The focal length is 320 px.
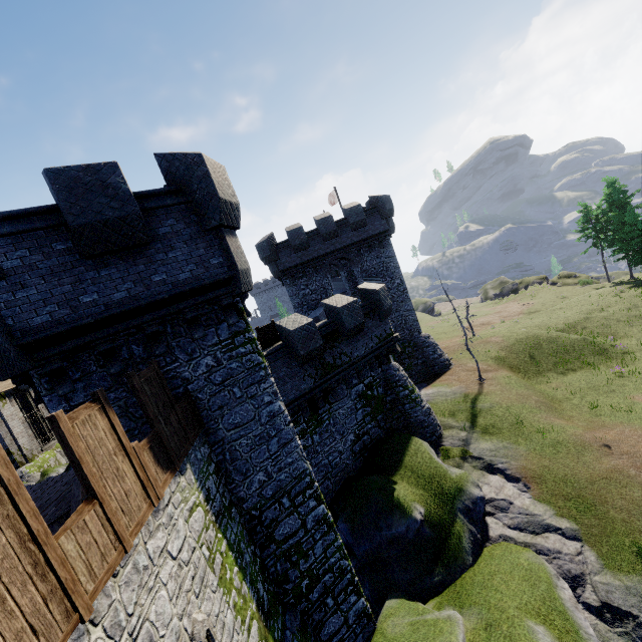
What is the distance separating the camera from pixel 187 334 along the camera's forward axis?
849 centimetres

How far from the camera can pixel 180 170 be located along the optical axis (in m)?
8.23

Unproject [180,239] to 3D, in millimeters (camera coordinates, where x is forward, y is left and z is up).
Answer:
(8156, 3581, 2077)

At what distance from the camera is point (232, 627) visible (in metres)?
6.34

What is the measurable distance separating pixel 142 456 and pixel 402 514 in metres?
12.0

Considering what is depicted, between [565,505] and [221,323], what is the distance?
50.7ft

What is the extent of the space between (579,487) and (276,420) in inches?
531

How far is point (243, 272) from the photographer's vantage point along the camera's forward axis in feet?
29.7

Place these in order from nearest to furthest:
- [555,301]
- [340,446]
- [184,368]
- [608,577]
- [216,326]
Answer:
[184,368]
[216,326]
[608,577]
[340,446]
[555,301]

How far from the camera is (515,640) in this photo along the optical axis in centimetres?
864

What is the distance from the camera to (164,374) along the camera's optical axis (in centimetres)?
811

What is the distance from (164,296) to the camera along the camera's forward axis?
778cm

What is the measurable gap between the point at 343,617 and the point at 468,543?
5772mm

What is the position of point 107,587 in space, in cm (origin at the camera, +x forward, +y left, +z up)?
(406, 270, -337)

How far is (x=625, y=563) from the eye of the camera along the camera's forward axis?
35.8ft

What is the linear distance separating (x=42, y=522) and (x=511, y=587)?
13311mm

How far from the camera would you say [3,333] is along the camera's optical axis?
6148 millimetres

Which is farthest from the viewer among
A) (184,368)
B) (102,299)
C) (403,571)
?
(403,571)

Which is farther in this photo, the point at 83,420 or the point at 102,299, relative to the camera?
the point at 102,299

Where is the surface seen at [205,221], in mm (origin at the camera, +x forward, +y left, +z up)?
(8398, 3031, 2611)

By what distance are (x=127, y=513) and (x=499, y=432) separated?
1868 cm

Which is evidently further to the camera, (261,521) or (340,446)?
(340,446)

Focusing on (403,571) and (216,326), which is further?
(403,571)
